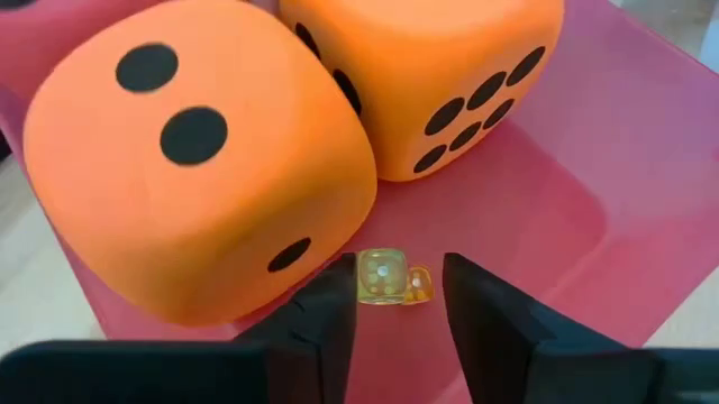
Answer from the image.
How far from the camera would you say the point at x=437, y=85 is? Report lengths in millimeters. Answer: 107
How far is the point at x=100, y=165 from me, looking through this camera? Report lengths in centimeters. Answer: 8.8
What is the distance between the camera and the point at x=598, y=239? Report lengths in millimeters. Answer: 170
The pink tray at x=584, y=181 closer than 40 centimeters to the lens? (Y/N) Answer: Y
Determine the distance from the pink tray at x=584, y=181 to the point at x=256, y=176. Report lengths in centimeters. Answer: 16.4
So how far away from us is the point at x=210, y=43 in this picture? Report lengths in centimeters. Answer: 9.9
